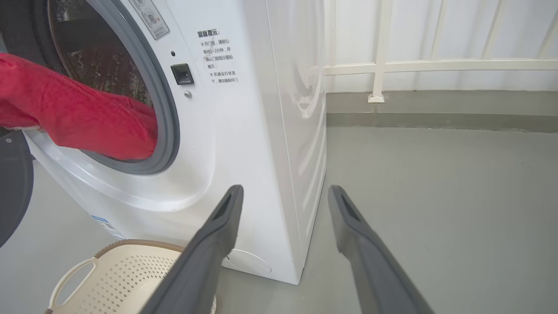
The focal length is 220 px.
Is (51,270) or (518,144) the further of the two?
(518,144)

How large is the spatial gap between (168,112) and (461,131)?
96.1cm

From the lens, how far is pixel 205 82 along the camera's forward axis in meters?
0.204

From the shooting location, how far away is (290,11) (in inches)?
9.75

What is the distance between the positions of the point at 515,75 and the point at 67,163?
1493mm

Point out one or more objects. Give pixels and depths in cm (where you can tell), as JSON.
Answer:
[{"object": "white railing", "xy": [379, 65], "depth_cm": 82.3}, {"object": "basket", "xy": [122, 274], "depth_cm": 47.2}, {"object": "washing machine door", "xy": [13, 182]}]

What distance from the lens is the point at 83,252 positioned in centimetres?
60.6

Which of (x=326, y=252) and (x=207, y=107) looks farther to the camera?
(x=326, y=252)

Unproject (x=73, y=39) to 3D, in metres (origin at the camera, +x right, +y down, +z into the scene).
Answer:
(-0.380, -0.217, 0.377)

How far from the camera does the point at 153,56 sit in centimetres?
22.9

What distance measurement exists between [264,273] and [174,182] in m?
0.259

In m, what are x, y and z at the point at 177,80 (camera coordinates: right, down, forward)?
(-0.110, -0.083, 0.232)

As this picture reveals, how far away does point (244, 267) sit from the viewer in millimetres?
452

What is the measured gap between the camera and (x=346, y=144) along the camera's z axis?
0.821m

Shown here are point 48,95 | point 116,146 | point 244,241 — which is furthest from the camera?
point 244,241

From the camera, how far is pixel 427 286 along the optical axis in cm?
40.2

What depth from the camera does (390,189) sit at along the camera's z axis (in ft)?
2.014

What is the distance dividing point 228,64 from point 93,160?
1.277 feet
